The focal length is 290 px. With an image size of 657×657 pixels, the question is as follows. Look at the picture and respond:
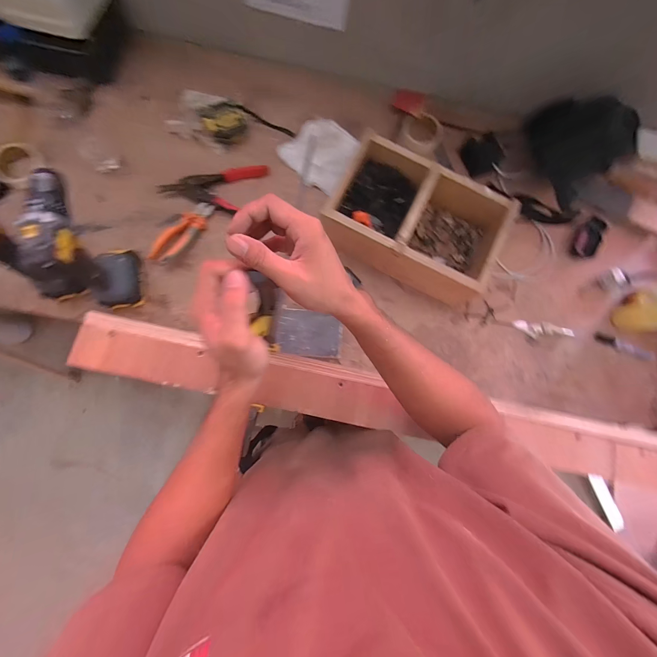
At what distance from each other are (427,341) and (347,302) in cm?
41.1

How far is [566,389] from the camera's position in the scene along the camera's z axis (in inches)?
25.67

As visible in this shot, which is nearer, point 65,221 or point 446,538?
point 446,538

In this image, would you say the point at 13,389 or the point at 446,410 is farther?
the point at 13,389

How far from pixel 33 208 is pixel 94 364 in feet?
0.772

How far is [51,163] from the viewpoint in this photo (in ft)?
1.980

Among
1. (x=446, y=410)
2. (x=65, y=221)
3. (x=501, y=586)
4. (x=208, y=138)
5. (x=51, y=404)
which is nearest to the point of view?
(x=501, y=586)

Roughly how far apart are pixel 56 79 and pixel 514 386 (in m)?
1.240

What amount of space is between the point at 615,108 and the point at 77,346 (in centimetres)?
108.4

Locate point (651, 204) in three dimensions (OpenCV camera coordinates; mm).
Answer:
(782, -300, 706)

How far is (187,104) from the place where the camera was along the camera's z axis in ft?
2.111

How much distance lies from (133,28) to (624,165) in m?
1.193

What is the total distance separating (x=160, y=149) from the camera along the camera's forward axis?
0.670 metres

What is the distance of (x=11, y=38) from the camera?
61.1cm

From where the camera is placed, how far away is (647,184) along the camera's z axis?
0.694 metres

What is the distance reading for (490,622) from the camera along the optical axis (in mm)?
163

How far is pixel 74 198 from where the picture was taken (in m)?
0.628

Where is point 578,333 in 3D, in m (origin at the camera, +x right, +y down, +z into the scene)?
(0.567, 0.011, 0.661)

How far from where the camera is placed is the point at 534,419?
0.454 metres

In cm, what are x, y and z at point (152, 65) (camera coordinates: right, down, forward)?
(-43.4, -64.9, 71.9)

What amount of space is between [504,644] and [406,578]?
5.7 cm

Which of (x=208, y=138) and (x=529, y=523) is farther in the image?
(x=208, y=138)

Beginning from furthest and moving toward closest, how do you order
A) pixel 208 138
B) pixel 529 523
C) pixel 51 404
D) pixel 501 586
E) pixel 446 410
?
pixel 51 404
pixel 208 138
pixel 446 410
pixel 529 523
pixel 501 586
